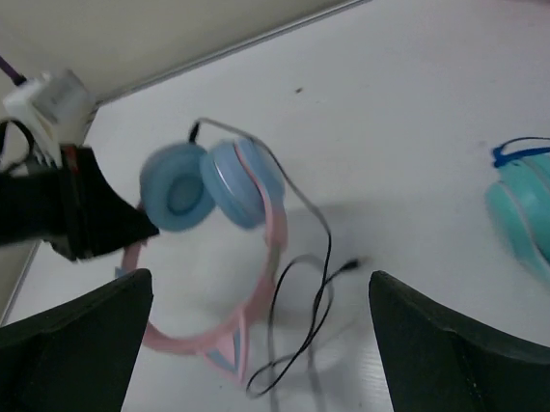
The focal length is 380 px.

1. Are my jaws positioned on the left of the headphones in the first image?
Yes.
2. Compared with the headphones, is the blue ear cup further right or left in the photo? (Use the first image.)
Left.
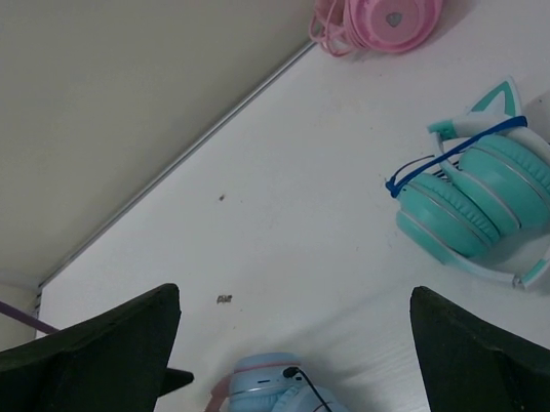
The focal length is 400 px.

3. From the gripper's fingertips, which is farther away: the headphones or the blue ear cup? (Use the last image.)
The headphones.
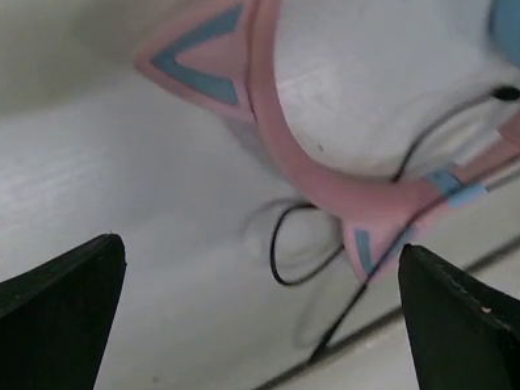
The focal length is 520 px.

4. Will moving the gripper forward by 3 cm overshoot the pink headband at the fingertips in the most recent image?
No.
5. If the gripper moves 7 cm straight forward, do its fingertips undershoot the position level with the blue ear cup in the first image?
Yes.
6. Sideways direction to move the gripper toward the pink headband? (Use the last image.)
Left.
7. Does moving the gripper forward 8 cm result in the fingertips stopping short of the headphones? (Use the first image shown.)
Yes.
